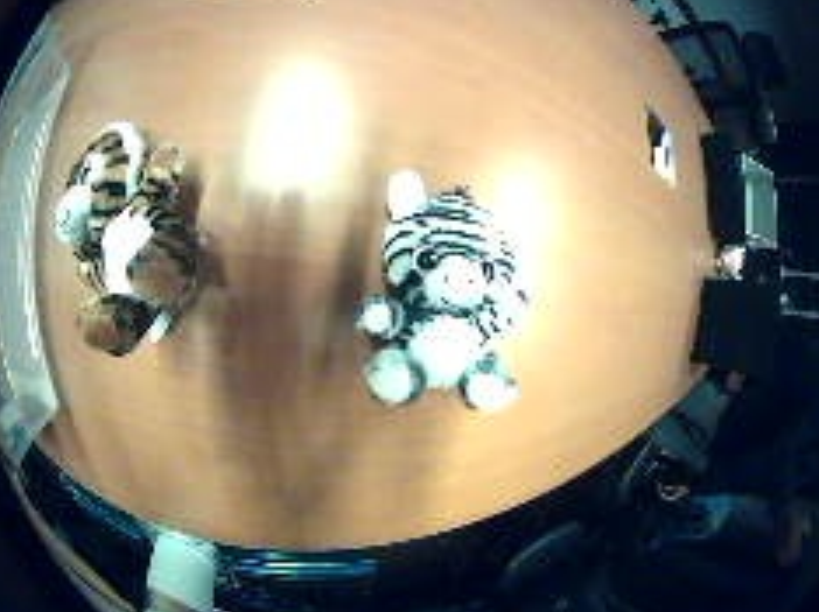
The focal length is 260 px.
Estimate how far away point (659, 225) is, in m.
0.43
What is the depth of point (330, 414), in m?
0.20
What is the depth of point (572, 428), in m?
0.34
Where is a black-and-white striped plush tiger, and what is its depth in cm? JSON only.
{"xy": [453, 299], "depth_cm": 14.5}
